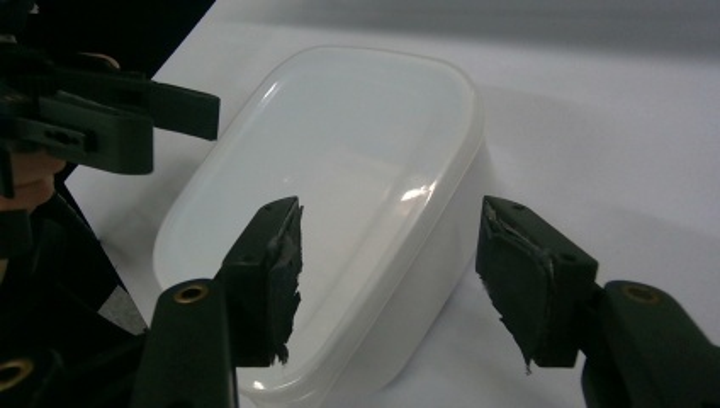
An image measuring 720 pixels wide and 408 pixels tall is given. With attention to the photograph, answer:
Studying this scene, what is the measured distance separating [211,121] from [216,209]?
72 millimetres

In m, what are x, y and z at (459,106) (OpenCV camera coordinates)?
(0.031, -0.030, 0.114)

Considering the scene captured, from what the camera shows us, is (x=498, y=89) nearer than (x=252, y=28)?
Yes

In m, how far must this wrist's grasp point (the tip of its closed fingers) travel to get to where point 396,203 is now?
0.009

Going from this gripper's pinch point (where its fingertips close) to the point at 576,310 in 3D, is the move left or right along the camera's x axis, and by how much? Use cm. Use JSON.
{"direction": "right", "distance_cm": 3.2}

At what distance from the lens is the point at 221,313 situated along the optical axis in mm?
65

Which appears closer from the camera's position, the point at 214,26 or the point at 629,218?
the point at 629,218

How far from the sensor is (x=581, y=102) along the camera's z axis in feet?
0.533

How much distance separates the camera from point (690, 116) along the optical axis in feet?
0.455

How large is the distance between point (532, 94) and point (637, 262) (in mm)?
89

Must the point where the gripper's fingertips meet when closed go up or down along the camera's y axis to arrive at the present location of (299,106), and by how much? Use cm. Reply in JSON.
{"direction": "up", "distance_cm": 4.8}

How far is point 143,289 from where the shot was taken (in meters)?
0.258

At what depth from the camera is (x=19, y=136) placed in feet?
0.458

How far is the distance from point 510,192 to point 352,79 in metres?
0.084

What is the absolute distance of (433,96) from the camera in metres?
0.119

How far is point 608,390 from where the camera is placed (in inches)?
2.43

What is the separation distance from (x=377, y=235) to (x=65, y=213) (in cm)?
37.9

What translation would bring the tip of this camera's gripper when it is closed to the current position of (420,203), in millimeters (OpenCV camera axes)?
(9, -9, -6)

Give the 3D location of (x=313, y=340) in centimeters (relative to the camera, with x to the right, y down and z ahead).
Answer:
(-1.3, 3.8, 10.3)

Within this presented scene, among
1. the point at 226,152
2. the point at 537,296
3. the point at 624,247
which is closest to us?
the point at 537,296

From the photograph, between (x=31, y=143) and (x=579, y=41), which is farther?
(x=579, y=41)

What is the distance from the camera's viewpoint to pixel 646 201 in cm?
13.4

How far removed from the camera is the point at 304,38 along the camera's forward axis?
0.984 ft

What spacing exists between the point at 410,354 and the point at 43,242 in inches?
13.76

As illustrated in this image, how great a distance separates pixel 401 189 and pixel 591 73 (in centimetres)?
12.1

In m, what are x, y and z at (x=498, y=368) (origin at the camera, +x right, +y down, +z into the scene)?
(0.051, 0.060, 0.135)

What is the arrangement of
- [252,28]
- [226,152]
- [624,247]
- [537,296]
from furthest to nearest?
[252,28], [226,152], [624,247], [537,296]
